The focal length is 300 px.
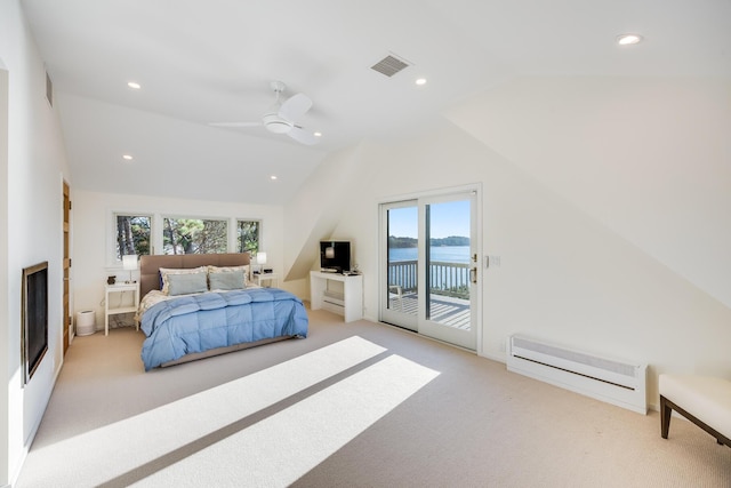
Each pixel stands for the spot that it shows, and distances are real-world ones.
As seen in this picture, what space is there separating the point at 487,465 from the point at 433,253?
2.82 meters

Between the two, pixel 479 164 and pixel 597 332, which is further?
pixel 479 164

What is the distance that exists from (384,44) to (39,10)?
2.31 meters

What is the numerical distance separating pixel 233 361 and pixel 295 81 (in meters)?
3.12

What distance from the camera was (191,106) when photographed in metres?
3.46

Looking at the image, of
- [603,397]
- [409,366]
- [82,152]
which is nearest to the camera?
[603,397]

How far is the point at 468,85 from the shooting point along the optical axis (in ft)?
9.52

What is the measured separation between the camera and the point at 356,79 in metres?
2.79

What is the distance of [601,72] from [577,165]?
0.69 meters

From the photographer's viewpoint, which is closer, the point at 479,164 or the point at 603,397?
the point at 603,397

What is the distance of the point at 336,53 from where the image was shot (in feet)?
7.84

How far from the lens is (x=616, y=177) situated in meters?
2.45

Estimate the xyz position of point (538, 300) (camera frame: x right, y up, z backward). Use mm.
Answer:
(1851, -599, -3258)

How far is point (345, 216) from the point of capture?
5.95m

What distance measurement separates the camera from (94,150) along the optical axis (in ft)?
13.3

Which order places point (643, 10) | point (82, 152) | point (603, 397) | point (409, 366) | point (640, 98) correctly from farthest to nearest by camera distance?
1. point (82, 152)
2. point (409, 366)
3. point (603, 397)
4. point (640, 98)
5. point (643, 10)

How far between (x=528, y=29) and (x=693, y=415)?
2.72 m

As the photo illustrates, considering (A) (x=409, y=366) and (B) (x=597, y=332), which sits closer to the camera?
(B) (x=597, y=332)

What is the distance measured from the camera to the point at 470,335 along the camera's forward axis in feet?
12.8

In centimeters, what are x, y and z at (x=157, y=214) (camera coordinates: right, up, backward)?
(-369, 53, -539)

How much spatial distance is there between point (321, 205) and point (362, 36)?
3529 mm

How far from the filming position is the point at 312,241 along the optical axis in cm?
621

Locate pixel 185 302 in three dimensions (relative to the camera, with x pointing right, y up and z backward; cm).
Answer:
(-223, -72, -377)
